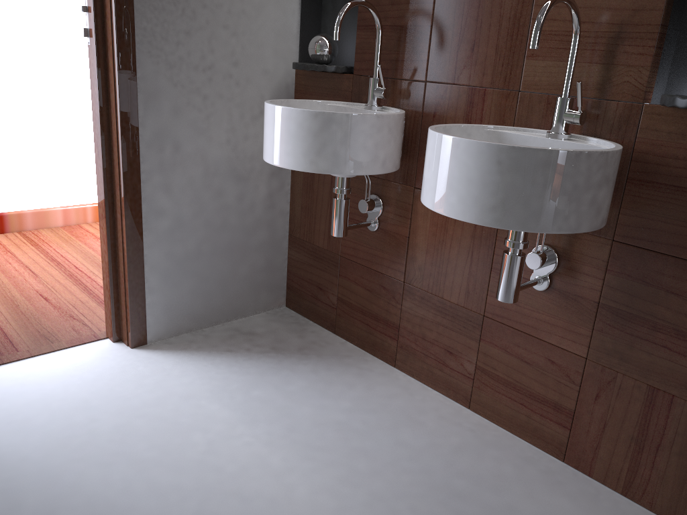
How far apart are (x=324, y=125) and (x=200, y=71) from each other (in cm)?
61

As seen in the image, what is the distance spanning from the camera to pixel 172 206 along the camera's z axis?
2.01 meters

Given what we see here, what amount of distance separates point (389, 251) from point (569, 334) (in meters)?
0.65

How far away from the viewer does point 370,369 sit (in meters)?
2.04

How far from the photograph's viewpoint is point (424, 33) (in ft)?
5.68

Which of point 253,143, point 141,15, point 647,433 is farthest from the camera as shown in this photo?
point 253,143

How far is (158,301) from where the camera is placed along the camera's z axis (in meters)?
2.08

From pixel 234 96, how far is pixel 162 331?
0.87 meters

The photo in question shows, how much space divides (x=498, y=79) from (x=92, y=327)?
163 centimetres

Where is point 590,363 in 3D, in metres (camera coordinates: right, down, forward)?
(0.63, 0.27, 1.51)

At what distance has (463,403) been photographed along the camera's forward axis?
6.08ft

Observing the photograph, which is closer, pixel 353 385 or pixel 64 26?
pixel 353 385

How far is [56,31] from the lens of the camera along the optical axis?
10.00ft

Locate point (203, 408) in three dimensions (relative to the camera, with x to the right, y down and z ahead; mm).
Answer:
(-412, 443, 1751)

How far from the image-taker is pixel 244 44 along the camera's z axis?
2.02 m

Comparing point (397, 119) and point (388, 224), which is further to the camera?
point (388, 224)

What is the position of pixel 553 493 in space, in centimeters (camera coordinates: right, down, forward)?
(53, 60, 150)

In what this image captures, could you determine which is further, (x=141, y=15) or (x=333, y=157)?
(x=141, y=15)

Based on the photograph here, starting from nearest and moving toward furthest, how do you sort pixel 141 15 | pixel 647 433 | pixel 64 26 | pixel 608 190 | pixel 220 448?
1. pixel 608 190
2. pixel 647 433
3. pixel 220 448
4. pixel 141 15
5. pixel 64 26

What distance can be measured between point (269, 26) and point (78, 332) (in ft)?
4.20

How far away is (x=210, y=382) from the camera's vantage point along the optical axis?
189 centimetres

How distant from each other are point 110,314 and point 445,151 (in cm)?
138

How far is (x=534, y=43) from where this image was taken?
1246 mm
